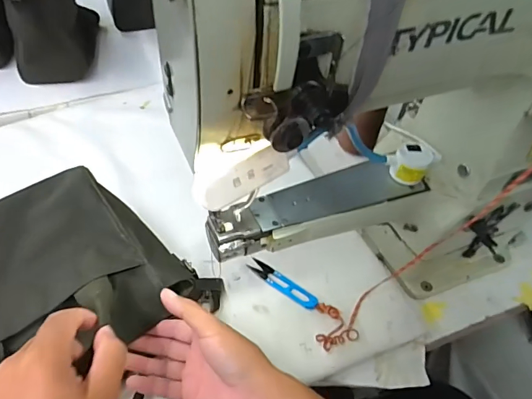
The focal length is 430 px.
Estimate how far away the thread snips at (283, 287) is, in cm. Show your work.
Endpoints: (249, 263), (317, 307)
True size ≈ 10.2 cm
Size in the image = sqrt((317 - 249)^2 + (307 - 263)^2) = 81 px
Distance from the camera = focal length * true size / size in the image = 430 * 10.2 / 81 = 54.1 cm
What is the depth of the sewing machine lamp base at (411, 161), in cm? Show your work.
Endpoints: (387, 160), (435, 160)
True size ≈ 5.1 cm
Size in the image = 435 - 387 = 48 px
Distance from the camera = focal length * true size / size in the image = 430 * 5.1 / 48 = 45.7 cm
